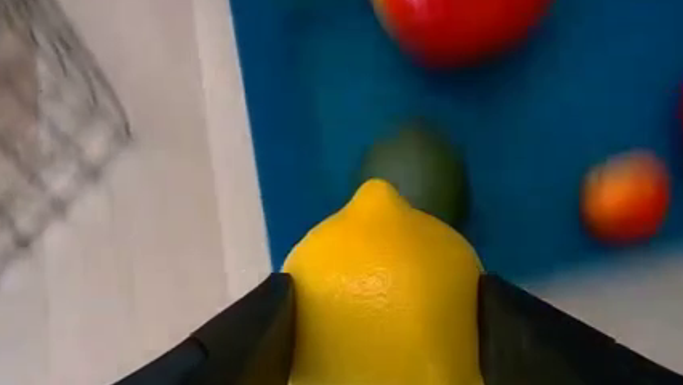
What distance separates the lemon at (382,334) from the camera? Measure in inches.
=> 3.8 inches
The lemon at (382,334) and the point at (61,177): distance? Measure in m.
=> 0.230 meters
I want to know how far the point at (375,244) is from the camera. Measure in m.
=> 0.102 meters
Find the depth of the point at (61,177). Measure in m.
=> 0.264 meters
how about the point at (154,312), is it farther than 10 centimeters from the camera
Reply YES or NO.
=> YES
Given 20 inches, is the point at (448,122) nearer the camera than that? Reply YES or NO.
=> YES
